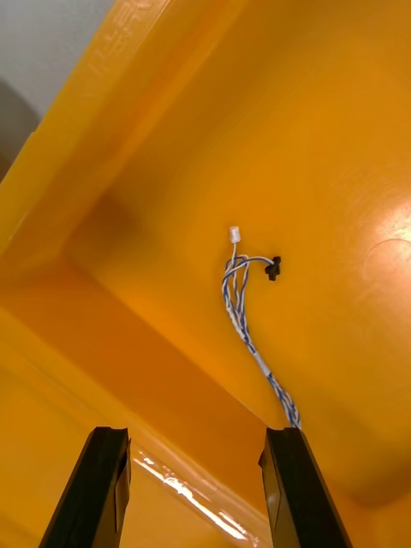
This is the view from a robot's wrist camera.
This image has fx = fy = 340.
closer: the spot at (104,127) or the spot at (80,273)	the spot at (104,127)
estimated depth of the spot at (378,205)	18.2 cm
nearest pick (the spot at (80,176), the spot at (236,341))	the spot at (80,176)
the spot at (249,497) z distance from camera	18.9 cm
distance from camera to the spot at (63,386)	17.5 cm
